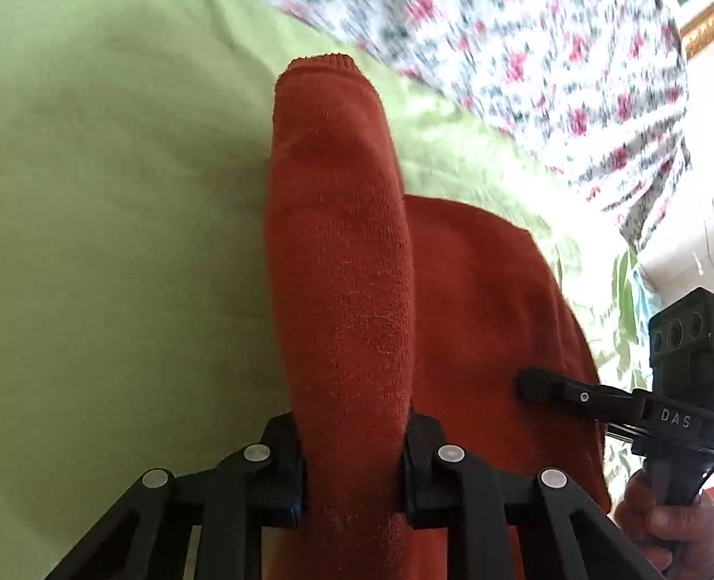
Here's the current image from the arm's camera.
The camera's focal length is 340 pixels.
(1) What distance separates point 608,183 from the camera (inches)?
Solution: Approximately 16.7 in.
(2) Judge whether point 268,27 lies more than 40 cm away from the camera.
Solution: No.
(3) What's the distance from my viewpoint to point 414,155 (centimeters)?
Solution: Approximately 26.2 cm.
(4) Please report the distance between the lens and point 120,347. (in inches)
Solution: Approximately 4.5 in.
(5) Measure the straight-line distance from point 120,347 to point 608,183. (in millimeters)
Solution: Approximately 622 mm.
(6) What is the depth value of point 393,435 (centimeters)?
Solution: Approximately 8.0 cm.
